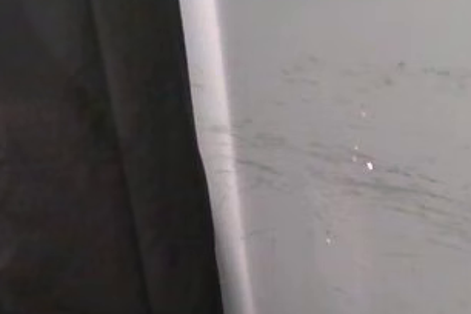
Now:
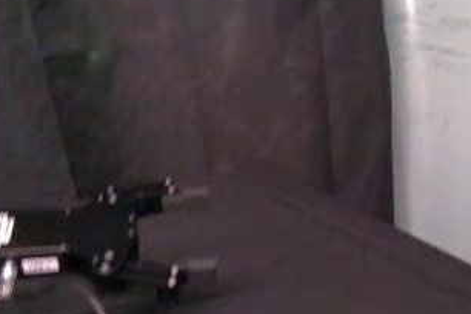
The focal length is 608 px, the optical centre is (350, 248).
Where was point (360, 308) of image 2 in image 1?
out of view
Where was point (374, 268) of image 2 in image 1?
out of view
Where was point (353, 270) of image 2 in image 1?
out of view
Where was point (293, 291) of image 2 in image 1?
out of view
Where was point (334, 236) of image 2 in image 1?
out of view
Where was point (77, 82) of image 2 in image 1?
out of view
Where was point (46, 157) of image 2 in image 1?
out of view
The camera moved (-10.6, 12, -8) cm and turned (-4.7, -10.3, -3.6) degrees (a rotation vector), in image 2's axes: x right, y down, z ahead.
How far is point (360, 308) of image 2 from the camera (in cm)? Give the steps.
Match in image 1: out of view, so can't triangulate
Depth by eye ≈ 52.5 cm
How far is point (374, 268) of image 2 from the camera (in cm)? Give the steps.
Match in image 1: out of view, so can't triangulate
Depth by eye ≈ 59.3 cm
